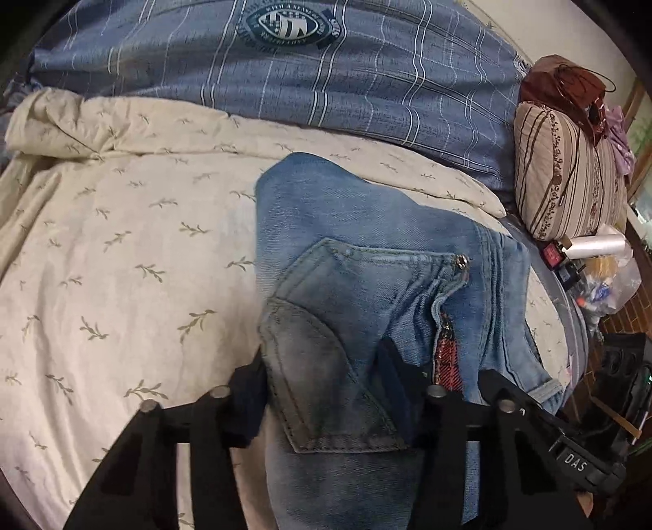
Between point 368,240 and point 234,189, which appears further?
point 234,189

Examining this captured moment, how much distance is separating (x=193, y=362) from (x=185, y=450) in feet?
0.16

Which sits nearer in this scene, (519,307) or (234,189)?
(519,307)

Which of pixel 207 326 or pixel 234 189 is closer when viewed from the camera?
pixel 207 326

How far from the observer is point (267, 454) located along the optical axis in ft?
0.31

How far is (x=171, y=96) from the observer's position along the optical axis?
22.8 cm

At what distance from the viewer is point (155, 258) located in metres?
0.14

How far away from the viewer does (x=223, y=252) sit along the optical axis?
16.2 centimetres

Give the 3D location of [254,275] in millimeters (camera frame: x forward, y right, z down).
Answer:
(158, -46, -3)

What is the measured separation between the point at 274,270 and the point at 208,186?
14.2 centimetres

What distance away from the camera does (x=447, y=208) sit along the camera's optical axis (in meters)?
0.30

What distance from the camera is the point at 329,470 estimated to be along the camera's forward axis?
85 mm

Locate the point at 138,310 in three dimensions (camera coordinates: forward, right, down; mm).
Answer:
(121, -114, 18)

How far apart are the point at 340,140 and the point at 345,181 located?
8.72 inches

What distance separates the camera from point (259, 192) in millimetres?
145

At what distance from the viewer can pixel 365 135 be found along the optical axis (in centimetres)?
34.5
